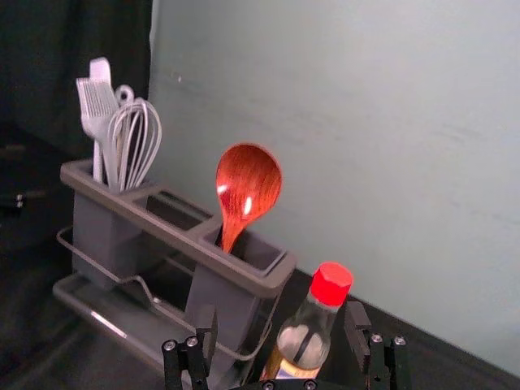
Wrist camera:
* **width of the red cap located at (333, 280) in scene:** 3.0cm.
